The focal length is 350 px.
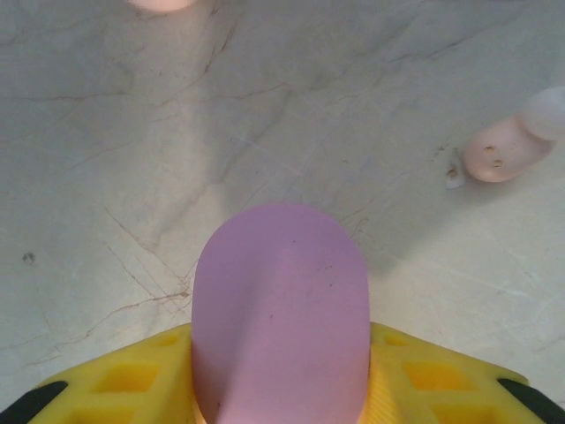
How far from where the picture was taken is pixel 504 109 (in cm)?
10.0

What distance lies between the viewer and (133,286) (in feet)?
0.359

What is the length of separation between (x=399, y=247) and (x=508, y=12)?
76 mm

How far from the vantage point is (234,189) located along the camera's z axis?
0.351ft

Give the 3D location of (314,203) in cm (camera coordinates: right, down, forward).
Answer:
(1.1, -0.3, 10.4)

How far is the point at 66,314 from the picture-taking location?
11.2 cm

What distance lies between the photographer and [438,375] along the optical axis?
6.6 centimetres

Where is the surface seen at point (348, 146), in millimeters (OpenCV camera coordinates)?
(21, -20, 104)

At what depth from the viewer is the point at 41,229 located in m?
0.113

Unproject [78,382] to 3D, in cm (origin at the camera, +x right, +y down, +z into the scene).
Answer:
(-3.6, 3.0, 6.2)

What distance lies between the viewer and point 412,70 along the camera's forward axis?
102 mm

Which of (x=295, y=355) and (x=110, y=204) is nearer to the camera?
(x=295, y=355)

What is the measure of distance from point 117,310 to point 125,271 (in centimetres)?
1.3

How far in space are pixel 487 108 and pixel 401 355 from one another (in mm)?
76

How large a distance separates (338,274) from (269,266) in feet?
0.049

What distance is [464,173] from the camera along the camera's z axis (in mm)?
100

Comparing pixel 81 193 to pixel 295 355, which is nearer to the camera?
pixel 295 355

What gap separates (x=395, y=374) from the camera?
0.063m

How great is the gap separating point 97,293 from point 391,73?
114 mm

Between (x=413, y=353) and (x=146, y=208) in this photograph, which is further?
(x=146, y=208)

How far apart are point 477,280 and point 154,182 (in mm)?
101
